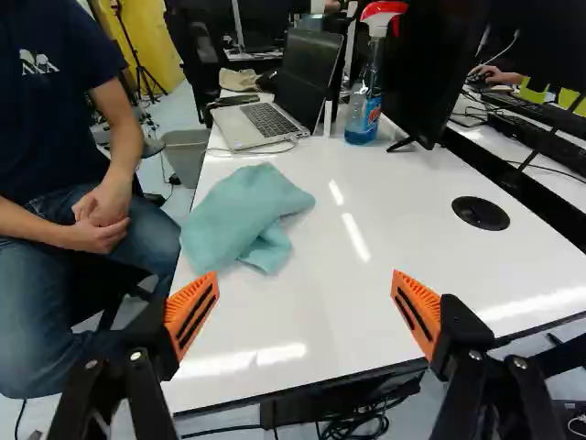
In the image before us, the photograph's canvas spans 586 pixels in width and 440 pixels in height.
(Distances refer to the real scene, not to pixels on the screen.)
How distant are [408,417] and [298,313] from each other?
86.3cm

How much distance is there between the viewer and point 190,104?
3.224 meters

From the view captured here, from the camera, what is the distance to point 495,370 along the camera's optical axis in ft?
0.330

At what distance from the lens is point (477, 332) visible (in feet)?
0.329

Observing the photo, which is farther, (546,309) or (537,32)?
(537,32)

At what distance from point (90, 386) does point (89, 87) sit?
2.343 ft

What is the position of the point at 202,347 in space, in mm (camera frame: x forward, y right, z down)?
(231, -105, 127)

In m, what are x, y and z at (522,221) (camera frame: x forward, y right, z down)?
(0.369, 0.378, -0.012)

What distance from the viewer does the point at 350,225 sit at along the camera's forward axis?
0.363 meters

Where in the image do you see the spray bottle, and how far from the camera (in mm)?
[363, 104], 508 mm

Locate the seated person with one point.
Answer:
(50,118)

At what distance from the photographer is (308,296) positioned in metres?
0.274

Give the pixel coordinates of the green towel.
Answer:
[240,214]

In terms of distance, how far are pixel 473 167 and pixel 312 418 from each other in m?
0.917

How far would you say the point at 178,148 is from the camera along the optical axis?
150.6 centimetres

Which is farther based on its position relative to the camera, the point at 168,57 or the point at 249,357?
the point at 168,57

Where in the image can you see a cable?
[250,152]

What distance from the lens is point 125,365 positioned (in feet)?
0.325

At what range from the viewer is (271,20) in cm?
153.7

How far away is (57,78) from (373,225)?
2.343 ft

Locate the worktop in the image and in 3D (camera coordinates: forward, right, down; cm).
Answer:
(330, 321), at (25.3, 3.3, 10.7)

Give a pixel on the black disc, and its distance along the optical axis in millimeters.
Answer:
(481, 213), 380 millimeters

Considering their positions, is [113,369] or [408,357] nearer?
[113,369]
